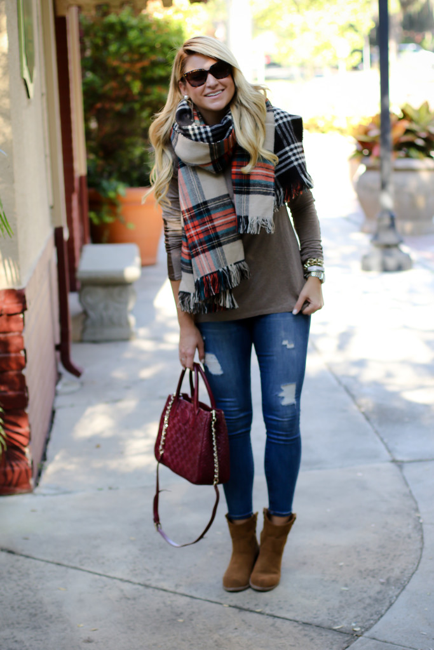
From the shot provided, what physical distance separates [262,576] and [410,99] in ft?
136

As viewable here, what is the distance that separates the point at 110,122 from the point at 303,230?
13771mm

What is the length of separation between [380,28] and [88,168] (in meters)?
4.95

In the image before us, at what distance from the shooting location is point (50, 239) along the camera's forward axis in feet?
29.3

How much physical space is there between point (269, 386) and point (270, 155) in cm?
82

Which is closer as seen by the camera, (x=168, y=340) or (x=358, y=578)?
(x=358, y=578)

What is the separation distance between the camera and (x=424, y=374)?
924 centimetres

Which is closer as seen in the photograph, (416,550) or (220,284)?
(220,284)

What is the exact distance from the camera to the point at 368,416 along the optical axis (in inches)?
319

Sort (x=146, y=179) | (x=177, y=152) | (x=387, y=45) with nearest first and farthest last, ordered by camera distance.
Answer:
(x=177, y=152) → (x=387, y=45) → (x=146, y=179)

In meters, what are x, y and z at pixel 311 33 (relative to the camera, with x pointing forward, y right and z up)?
(55.43, 3.56, 10.96)

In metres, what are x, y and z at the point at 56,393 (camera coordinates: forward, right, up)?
(9.17, -1.00, -0.42)

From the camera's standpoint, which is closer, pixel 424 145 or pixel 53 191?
pixel 53 191

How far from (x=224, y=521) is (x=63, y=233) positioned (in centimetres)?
357

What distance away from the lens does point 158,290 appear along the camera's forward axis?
1438 cm

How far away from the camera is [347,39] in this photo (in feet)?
182

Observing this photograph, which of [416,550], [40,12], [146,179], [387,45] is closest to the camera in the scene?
[416,550]

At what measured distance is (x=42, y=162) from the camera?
8.46 meters

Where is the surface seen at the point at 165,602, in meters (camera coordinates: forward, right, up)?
(5.09, -0.18, -0.96)

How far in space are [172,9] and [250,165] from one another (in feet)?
49.5

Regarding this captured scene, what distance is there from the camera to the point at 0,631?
4.78m

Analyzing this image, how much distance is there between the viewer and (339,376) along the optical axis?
30.8 feet

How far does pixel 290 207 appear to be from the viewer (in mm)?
4948
